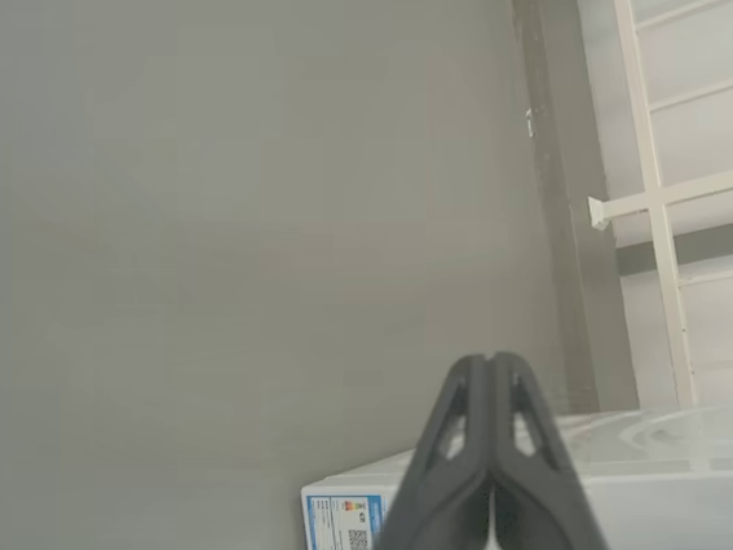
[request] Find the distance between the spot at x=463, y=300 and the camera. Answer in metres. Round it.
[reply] Looking through the camera, the spot at x=463, y=300 is about 1.00 meters away.
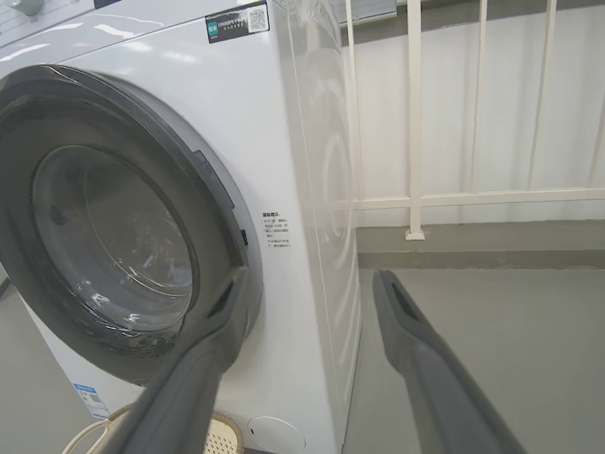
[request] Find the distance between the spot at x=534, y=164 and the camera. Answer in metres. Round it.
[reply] Looking through the camera, the spot at x=534, y=164 is about 1.00 meters away.
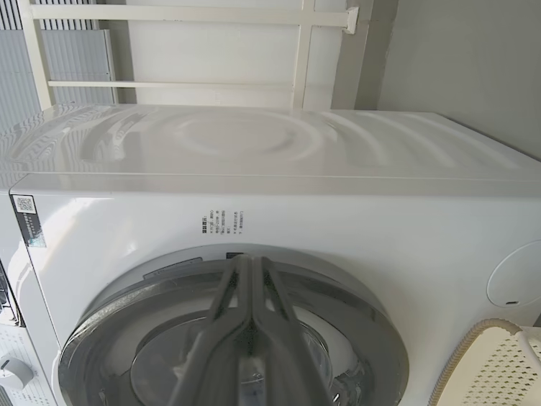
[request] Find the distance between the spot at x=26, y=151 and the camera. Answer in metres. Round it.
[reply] Looking through the camera, the spot at x=26, y=151 is about 0.43 meters away.
